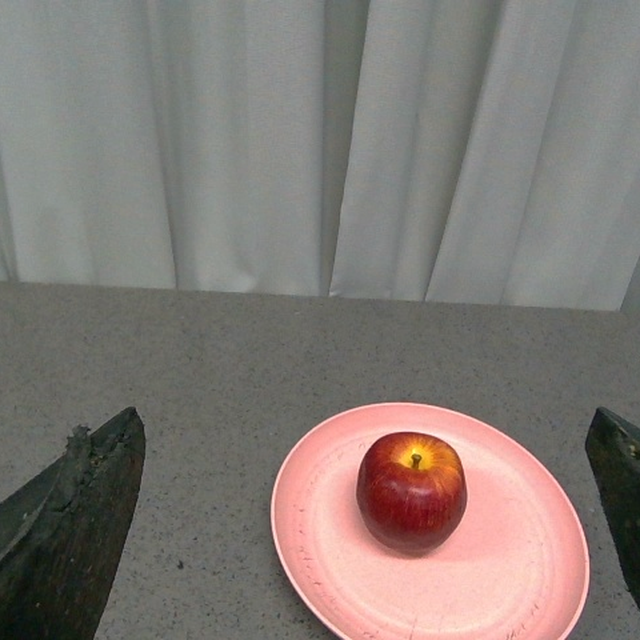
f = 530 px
Describe the apple's position with the gripper's fingertips as the reference point: three values x, y, z in centimeters, camera axes x right, y down, z forward.
Answer: (5.5, 8.8, 24.6)
